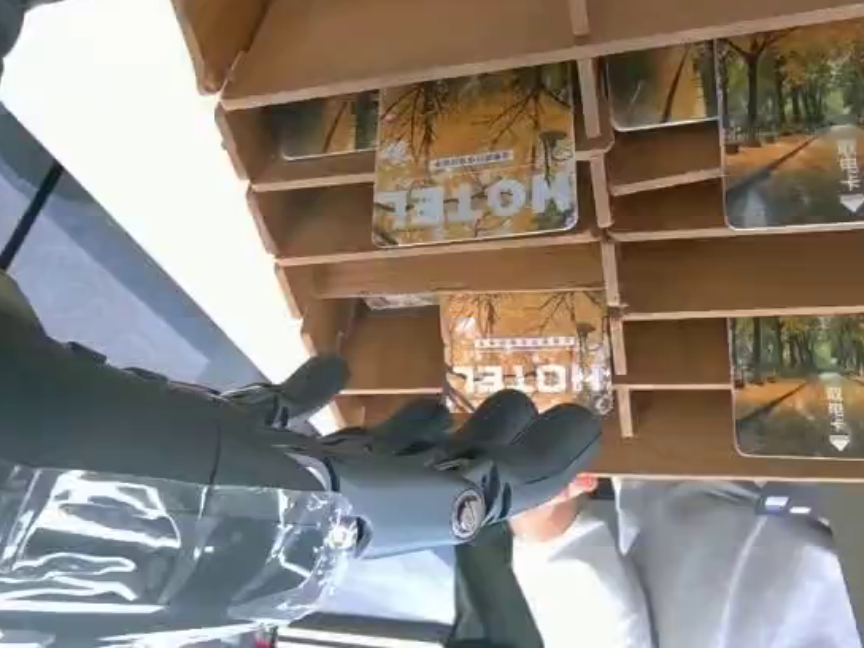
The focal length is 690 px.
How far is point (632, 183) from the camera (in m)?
0.175
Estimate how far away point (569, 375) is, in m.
0.211
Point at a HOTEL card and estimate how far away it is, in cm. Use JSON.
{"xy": [529, 350], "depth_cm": 21.6}
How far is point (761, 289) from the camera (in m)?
0.190
